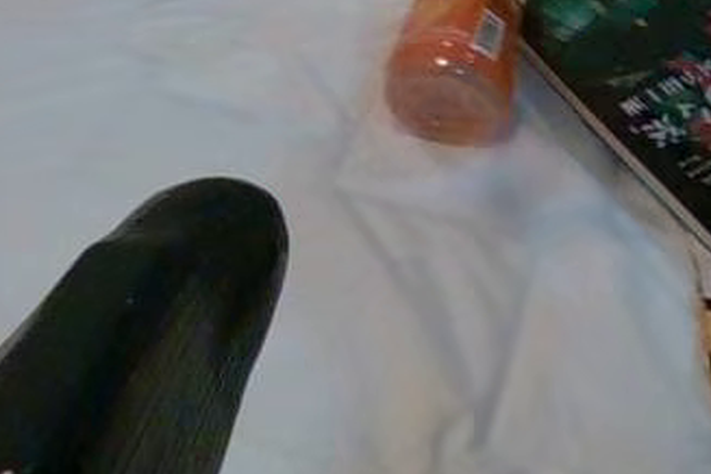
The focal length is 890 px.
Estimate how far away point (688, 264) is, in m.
0.339
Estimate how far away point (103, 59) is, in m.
0.423
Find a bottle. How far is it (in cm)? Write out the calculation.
Pixel: (453, 66)
Opposite edges: (406, 19), (518, 35)
Size in pixels = √((518 − 406)² + (35 − 19)²) = 113 px
Real size ≈ 4.7 cm
Depth = focal length × real size / size in pixels = 890 × 4.7 / 113 = 37.0 cm
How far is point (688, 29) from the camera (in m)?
0.406
